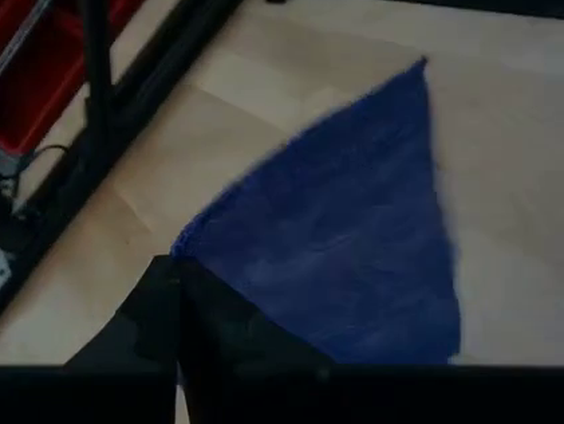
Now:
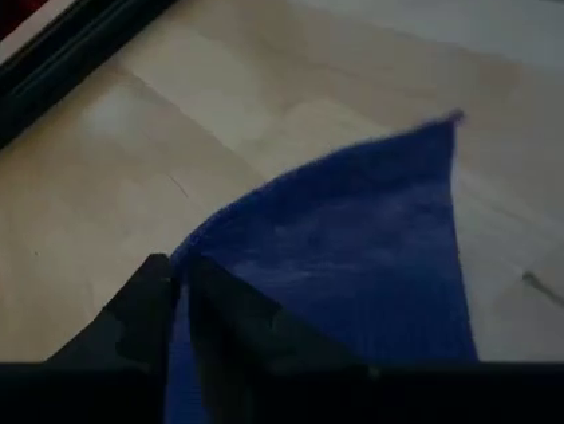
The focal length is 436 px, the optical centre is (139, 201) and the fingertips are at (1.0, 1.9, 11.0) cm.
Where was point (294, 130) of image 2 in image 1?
[312, 108]
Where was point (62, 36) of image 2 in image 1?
[146, 70]
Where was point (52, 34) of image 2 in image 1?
[138, 66]
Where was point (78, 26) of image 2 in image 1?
[155, 61]
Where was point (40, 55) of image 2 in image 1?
[135, 85]
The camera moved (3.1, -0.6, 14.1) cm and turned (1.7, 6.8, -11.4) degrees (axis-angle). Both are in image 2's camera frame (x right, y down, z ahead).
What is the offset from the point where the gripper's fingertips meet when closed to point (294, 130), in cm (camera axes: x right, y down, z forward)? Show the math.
In image 1: (312, 108)
Lens distortion: small, but there's too little parallax to triangulate reliably
Depth by eye ≈ 17.2 cm
Right of the camera = (x − centre x) × depth ÷ focal length = (294 − 139) × 17.2 ÷ 436 = 6.1 cm
Down from the camera = (y − centre y) × depth ÷ focal length = (130 − 201) × 17.2 ÷ 436 = -2.8 cm
Offset = (right, down, depth) − fingertips = (6.1, -2.8, 17.2) − (1.0, 1.9, 11.0) = (5.1, -4.7, 6.2) cm
If I closed now, would that point be between the fingertips? no
